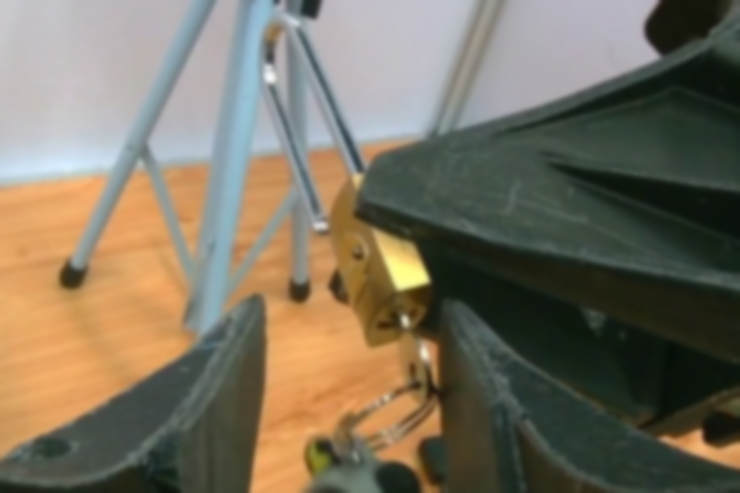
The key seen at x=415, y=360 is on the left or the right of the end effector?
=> Right.
